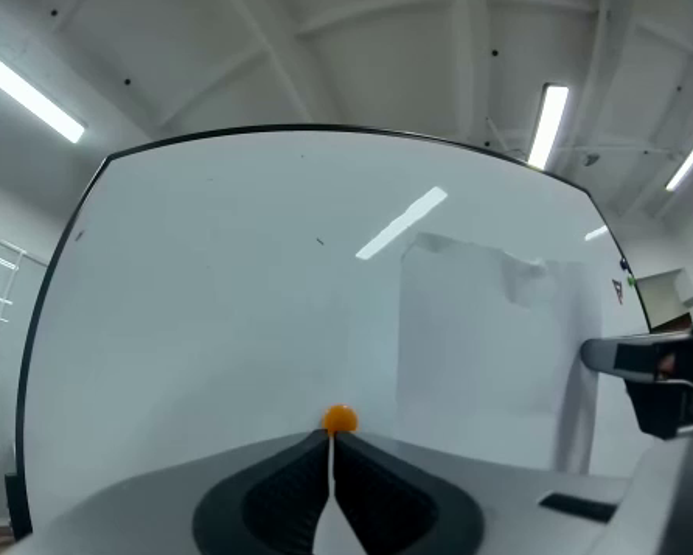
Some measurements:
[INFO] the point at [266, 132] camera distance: 38.5 cm
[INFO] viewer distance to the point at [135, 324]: 19.8 cm
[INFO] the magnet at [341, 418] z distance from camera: 18.3 cm
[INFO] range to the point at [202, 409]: 17.0 cm
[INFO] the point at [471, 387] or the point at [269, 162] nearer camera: the point at [471, 387]
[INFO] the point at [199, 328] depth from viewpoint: 20.6 cm
